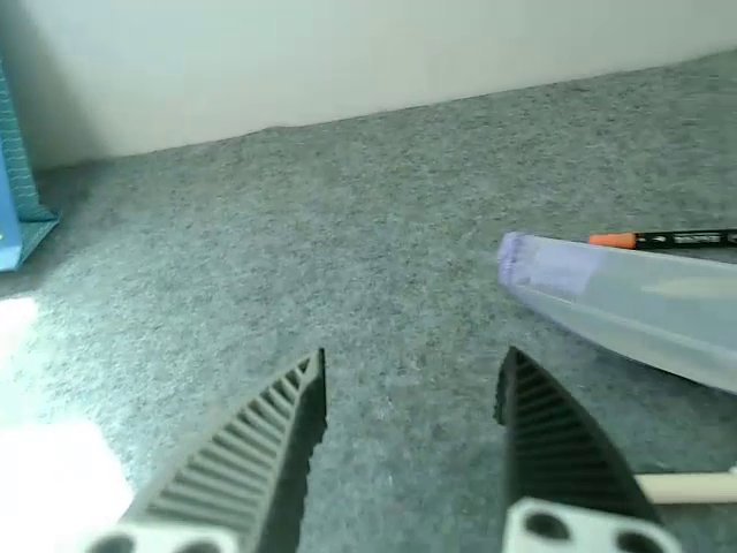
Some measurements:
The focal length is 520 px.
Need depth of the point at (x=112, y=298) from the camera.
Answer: I'd say 38 centimetres.
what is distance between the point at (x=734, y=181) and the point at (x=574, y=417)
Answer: approx 35 centimetres
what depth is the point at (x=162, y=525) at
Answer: It's 8 centimetres away.
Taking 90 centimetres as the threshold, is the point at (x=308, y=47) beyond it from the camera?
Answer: nope
